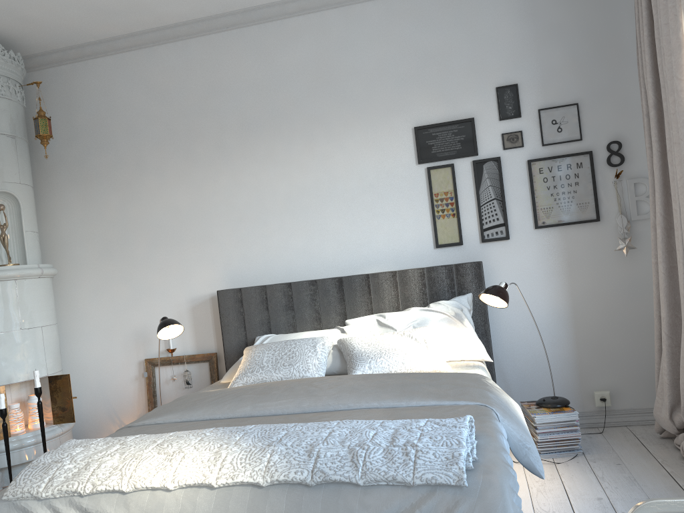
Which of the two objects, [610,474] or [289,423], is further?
[610,474]

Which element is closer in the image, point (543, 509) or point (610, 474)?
point (543, 509)

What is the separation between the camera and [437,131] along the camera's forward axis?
365 centimetres

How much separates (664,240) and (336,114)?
2030 millimetres

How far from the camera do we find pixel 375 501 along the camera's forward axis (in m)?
1.57

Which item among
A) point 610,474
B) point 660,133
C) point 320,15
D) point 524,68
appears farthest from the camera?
point 320,15

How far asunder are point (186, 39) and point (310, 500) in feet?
11.0

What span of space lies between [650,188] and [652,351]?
0.97m

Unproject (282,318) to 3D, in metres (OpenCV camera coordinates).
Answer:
(-0.38, 0.32, 3.73)

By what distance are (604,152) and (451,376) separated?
175cm

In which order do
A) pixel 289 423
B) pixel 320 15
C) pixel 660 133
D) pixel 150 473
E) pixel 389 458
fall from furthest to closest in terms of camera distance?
pixel 320 15, pixel 660 133, pixel 289 423, pixel 150 473, pixel 389 458

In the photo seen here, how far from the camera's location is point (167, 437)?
1989mm

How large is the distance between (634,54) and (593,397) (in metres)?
2.01

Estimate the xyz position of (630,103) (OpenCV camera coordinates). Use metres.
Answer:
(1.67, -0.95, 3.43)

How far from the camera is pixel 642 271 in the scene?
344 centimetres

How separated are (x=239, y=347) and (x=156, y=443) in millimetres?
1857

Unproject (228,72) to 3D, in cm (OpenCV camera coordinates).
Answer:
(-75, -130, 394)

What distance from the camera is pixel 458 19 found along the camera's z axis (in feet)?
11.9

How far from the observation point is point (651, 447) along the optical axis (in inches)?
120

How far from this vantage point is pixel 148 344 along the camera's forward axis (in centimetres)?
411

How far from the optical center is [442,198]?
3.65 m

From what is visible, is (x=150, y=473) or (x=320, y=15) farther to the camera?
(x=320, y=15)

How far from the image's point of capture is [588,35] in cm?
346
